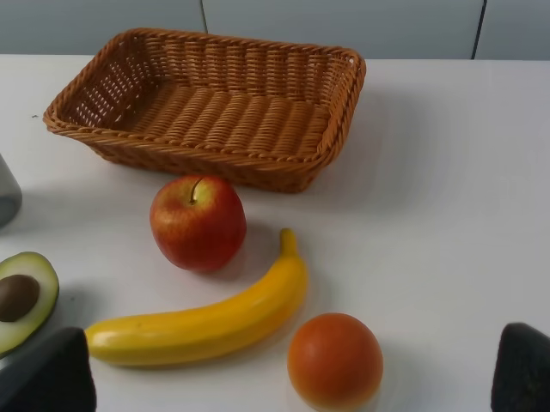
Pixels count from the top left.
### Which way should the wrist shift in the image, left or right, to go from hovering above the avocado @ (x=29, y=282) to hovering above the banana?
right

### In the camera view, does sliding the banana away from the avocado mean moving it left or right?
right

